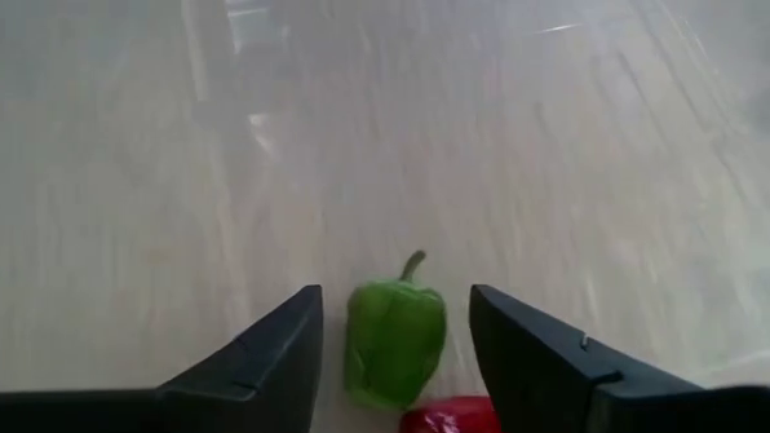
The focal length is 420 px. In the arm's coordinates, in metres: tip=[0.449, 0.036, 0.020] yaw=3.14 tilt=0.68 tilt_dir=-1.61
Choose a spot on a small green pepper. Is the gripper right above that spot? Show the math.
Small green pepper: pixel (394, 340)
Going straight down, the gripper lands at: (405, 302)
Gap right in the image ≈ -0.003 m
Gap up in the image ≈ -0.010 m
Image right, in the arm's axes = (cos(yaw), sin(yaw)) = (cos(3.14), sin(3.14)) = (-1.000, 0.002)
Image up, in the arm's axes = (-sin(yaw), cos(yaw)) = (-0.002, -1.000)
Move = gap right × image right + gap up × image up = -0.003 × (-1.000, 0.002) + (-0.010) × (-0.002, -1.000) = (0.003, 0.010) m
Goal = tip + move = (0.449, 0.036) + (0.003, 0.010) = (0.452, 0.046) m
Distance to move = √(0.003² + 0.010²) = 0.010 m
Lined up (within 0.02 m)? 0.010 < 0.02, so yes
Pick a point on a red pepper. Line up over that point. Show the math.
Red pepper: pixel (455, 431)
Going straight down, the gripper lands at: (405, 302)
Gap right in the image ≈ 0.011 m
Gap up in the image ≈ -0.031 m
Image right, in the arm's axes = (cos(yaw), sin(yaw)) = (cos(3.14), sin(3.14)) = (-1.000, 0.002)
Image up, in the arm's axes = (-sin(yaw), cos(yaw)) = (-0.002, -1.000)
Move = gap right × image right + gap up × image up = 0.011 × (-1.000, 0.002) + (-0.031) × (-0.002, -1.000) = (-0.011, 0.031) m
Goal = tip + move = (0.449, 0.036) + (-0.011, 0.031) = (0.438, 0.067) m
Distance to move = √((-0.011)² + 0.031²) = 0.033 m
Lined up to begin with (within 0.02 m)? 0.033 ≥ 0.02, so no
